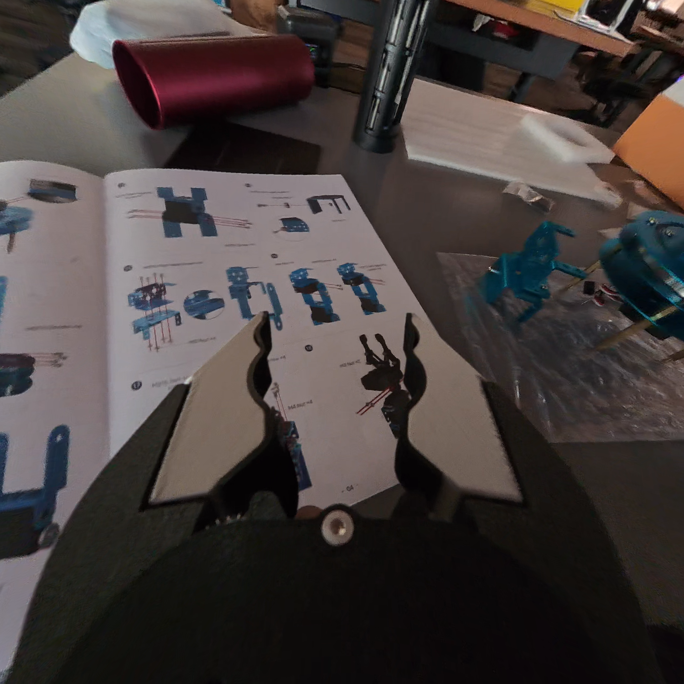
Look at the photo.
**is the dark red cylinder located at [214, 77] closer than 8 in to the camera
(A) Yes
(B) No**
(B)

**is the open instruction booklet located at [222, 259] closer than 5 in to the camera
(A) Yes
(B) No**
(B)

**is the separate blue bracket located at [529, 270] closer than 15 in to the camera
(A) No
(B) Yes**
(B)

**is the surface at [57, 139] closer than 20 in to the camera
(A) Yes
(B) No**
(A)

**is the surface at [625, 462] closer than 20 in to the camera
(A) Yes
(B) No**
(A)

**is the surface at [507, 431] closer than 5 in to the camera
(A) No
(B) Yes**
(B)

